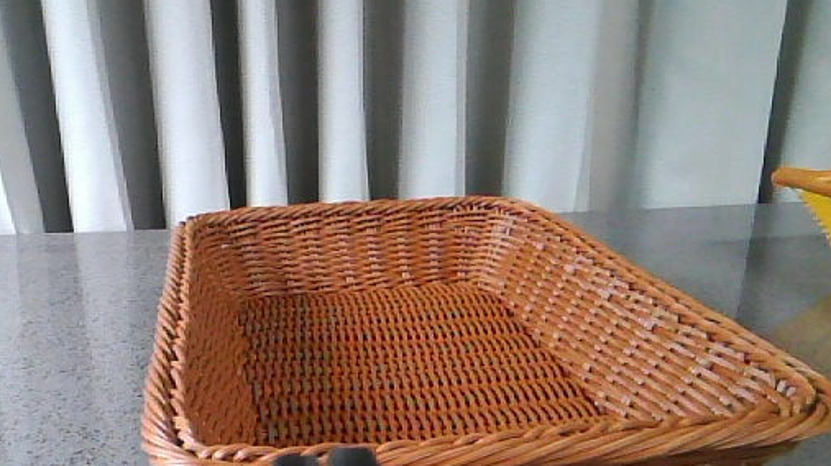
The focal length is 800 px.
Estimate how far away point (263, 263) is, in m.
0.545
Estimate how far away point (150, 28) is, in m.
0.716
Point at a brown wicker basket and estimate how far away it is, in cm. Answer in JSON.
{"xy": [501, 445], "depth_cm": 24.6}
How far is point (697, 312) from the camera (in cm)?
35.9
